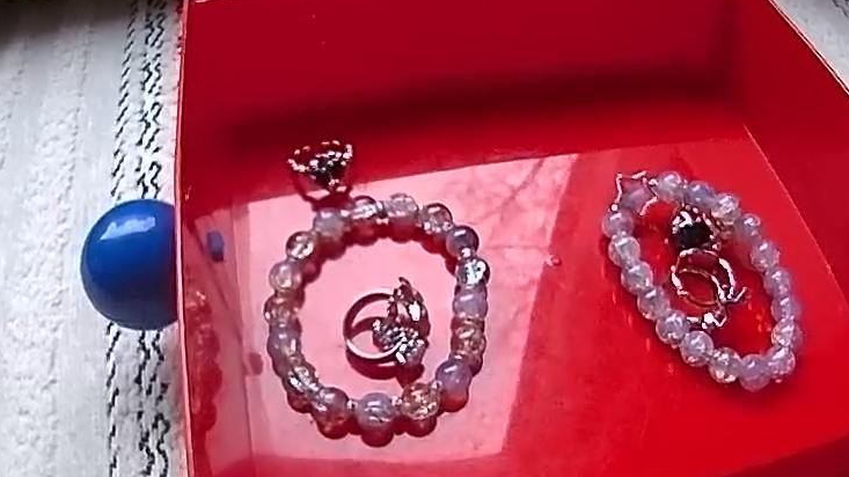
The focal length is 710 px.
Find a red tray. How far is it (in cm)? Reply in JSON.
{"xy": [498, 92], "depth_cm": 24.8}
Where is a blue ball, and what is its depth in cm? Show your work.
Pixel: (131, 285)
Edge pixels: (129, 200), (129, 328)
Size in pixels = 328 - 200 = 128 px
Real size ~ 3.3 cm
Depth = focal length * real size / size in pixels = 710 * 3.3 / 128 = 18.3 cm
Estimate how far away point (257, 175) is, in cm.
23.7
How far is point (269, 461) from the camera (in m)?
0.184
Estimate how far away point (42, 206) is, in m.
0.243
